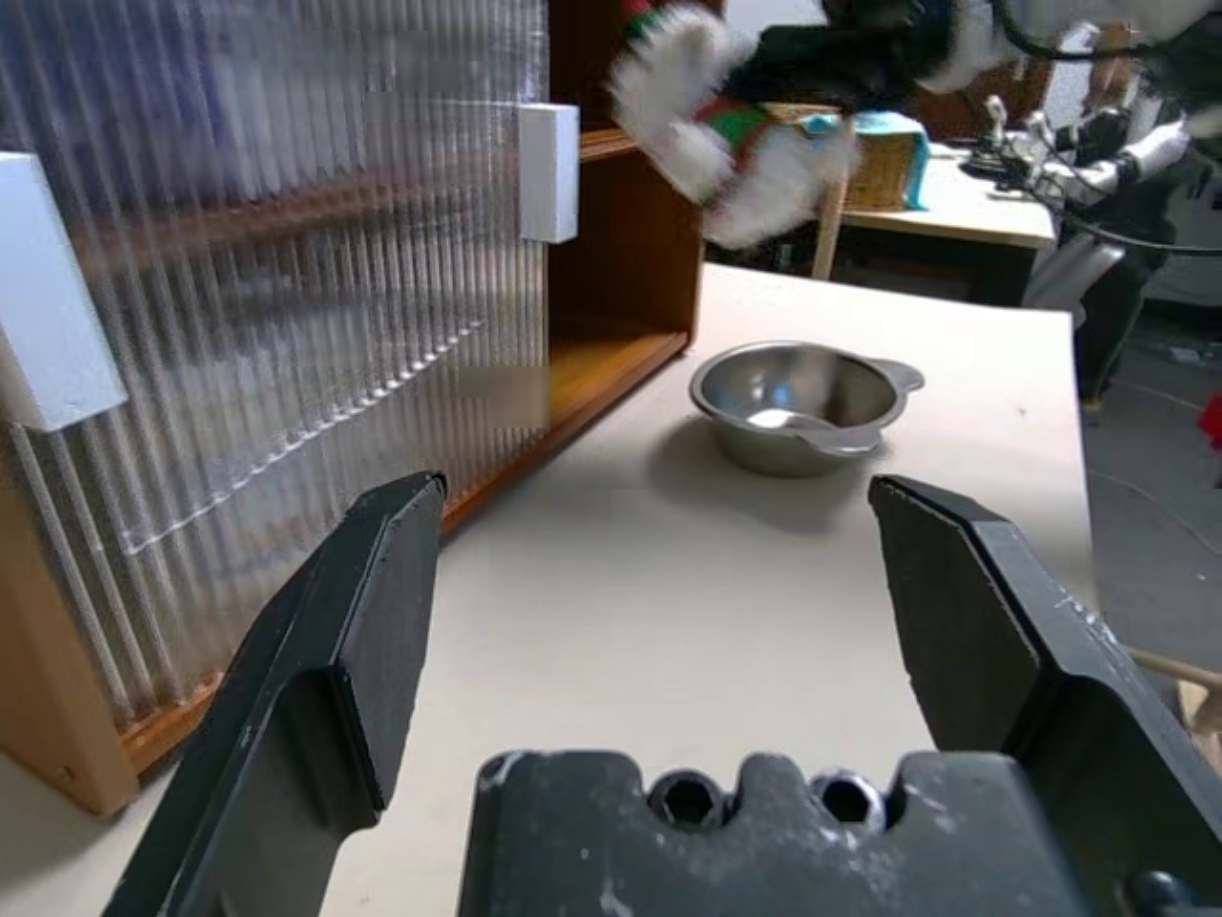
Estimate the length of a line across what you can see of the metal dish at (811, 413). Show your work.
Actual span ≈ 10.8 cm
Endpoints: (690, 388), (882, 428)
Span in the image = √((882 - 690)² + (428 - 388)²) = 196 px
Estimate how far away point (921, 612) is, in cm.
9.5
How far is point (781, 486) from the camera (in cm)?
41.2
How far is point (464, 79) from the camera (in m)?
0.304
